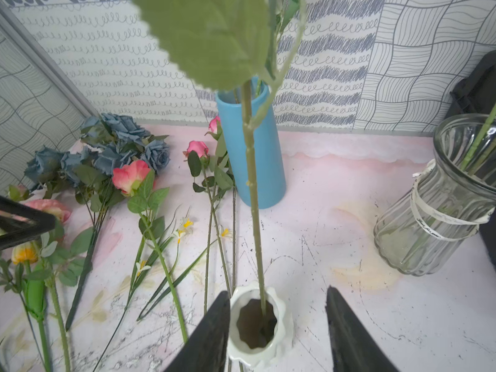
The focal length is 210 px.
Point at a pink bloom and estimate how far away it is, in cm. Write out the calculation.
Pixel: (130, 174)
Opposite edges: (119, 188), (138, 160)
Span in the image = √((138 - 119)² + (188 - 160)²) = 34 px
Actual span ≈ 6.8 cm
Depth = focal length · actual span / span in the image = 210 · 6.8 / 34 = 42.0 cm
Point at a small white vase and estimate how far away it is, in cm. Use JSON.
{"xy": [256, 358], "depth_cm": 14.4}
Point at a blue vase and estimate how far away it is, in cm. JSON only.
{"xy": [267, 145], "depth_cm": 30.6}
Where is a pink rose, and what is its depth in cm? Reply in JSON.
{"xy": [54, 204], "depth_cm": 41.9}
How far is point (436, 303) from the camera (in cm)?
30.4
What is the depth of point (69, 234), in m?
0.422
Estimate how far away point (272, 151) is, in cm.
32.2
